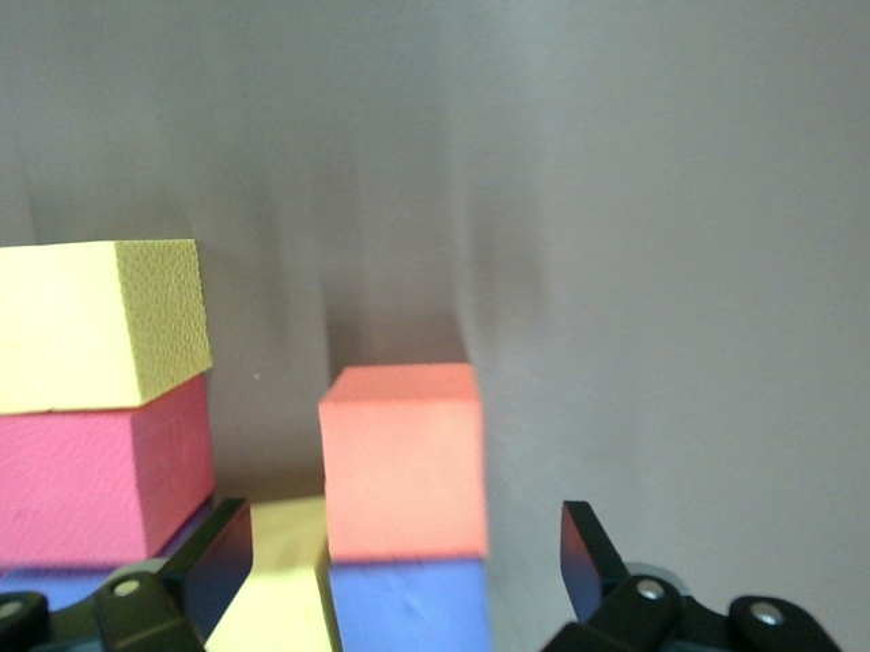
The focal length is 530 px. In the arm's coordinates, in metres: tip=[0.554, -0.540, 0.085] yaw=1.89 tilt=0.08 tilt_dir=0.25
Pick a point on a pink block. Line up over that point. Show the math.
Pink block: at (98, 485)
Going straight down, the gripper lands at: (410, 496)
Gap right in the image: about -0.117 m
Gap up in the image: about 0.002 m
Image right, in the arm's axes = (cos(yaw), sin(yaw)) = (cos(1.89), sin(1.89)) = (-0.314, 0.949)
Image up, in the arm's axes = (-sin(yaw), cos(yaw)) = (-0.949, -0.314)
Move = gap right * image right + gap up * image up = -0.117 * (-0.314, 0.949) + 0.002 * (-0.949, -0.314) = (0.035, -0.112) m
Target = tip + move = (0.554, -0.540) + (0.035, -0.112) = (0.589, -0.652) m
Distance to move = sqrt(0.035^2 + (-0.112)^2) = 0.117 m
Lined up already (within 0.02 m)? 0.117 >= 0.02, so no
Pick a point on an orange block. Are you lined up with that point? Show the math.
Orange block: at (400, 424)
Going straight down, the gripper lands at: (410, 496)
Gap right in the image: about -0.003 m
Gap up in the image: about 0.027 m
Image right, in the arm's axes = (cos(yaw), sin(yaw)) = (cos(1.89), sin(1.89)) = (-0.314, 0.949)
Image up, in the arm's axes = (-sin(yaw), cos(yaw)) = (-0.949, -0.314)
Move = gap right * image right + gap up * image up = -0.003 * (-0.314, 0.949) + 0.027 * (-0.949, -0.314) = (-0.025, -0.011) m
Target = tip + move = (0.554, -0.540) + (-0.025, -0.011) = (0.529, -0.551) m
Distance to move = sqrt((-0.025)^2 + (-0.011)^2) = 0.027 m
Lined up (within 0.02 m)? 0.027 >= 0.02, so no
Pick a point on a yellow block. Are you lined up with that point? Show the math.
Yellow block: at (101, 318)
Going straight down, the gripper lands at: (410, 496)
Gap right in the image: about -0.108 m
Gap up in the image: about 0.065 m
Image right, in the arm's axes = (cos(yaw), sin(yaw)) = (cos(1.89), sin(1.89)) = (-0.314, 0.949)
Image up, in the arm's axes = (-sin(yaw), cos(yaw)) = (-0.949, -0.314)
Move = gap right * image right + gap up * image up = -0.108 * (-0.314, 0.949) + 0.065 * (-0.949, -0.314) = (-0.028, -0.123) m
Target = tip + move = (0.554, -0.540) + (-0.028, -0.123) = (0.526, -0.663) m
Distance to move = sqrt((-0.028)^2 + (-0.123)^2) = 0.126 m
Lined up (within 0.02 m)? 0.126 >= 0.02, so no
